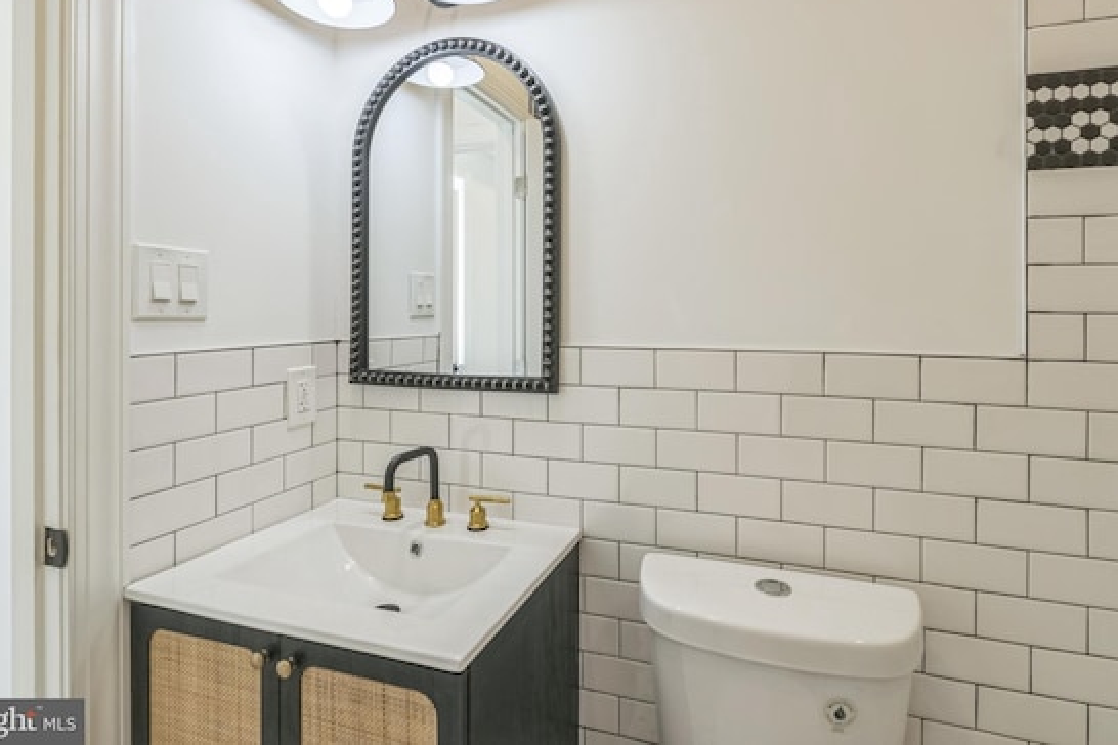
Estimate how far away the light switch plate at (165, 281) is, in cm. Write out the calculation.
Edge pixels: (169, 245), (169, 321)
Physical size ≈ 13.4 cm
Apparent size = 321 - 245 = 76 px
Focal length ≈ 620 px
Distance from the camera = focal length · physical size / apparent size = 620 · 13.4 / 76 = 109.3 cm
